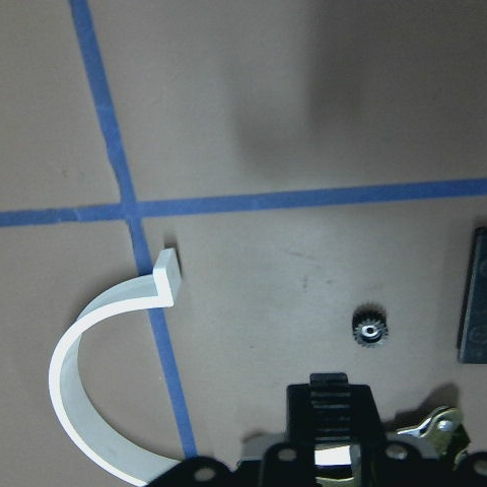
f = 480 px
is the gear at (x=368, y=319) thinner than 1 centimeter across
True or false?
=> False
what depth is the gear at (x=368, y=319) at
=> 287 millimeters
